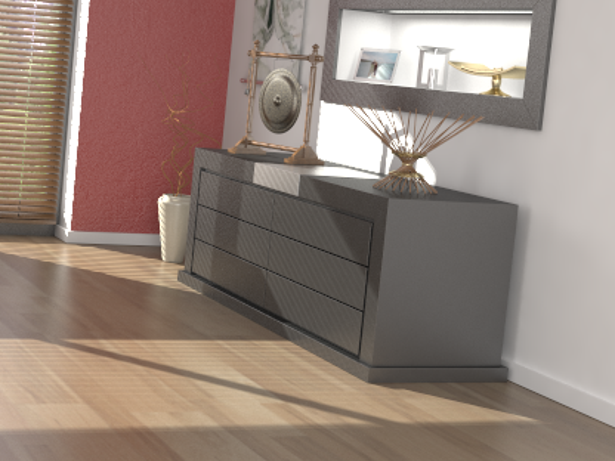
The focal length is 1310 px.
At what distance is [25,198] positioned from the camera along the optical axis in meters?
6.75

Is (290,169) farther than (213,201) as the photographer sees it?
No

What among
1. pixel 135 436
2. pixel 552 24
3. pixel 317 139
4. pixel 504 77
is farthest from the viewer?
pixel 317 139

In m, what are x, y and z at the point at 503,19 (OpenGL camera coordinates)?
(0.75, 0.82, -5.16)

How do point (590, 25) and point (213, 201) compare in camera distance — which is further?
point (213, 201)

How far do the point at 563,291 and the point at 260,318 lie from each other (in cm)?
123

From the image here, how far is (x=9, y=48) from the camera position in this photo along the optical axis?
6585 millimetres

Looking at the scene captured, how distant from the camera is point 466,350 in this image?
452 cm

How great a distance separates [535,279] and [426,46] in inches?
48.5

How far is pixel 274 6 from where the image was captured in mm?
6378

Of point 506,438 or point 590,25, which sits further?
point 590,25

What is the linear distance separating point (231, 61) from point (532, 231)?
2741 mm

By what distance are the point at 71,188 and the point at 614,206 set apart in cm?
326

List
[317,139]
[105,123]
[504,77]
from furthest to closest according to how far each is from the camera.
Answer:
[105,123] → [317,139] → [504,77]

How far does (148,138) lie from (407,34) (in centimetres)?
162

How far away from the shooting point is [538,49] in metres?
4.52

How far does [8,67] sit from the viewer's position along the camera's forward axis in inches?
257

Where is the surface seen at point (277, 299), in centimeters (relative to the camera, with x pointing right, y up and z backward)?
(-12, -26, -501)

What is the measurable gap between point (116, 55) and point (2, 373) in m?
2.98

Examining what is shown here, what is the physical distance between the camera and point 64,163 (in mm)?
6779

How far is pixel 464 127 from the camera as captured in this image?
4568mm

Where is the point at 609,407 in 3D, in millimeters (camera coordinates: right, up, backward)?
(913, -535, -4161)

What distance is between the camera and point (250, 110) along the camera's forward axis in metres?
5.69
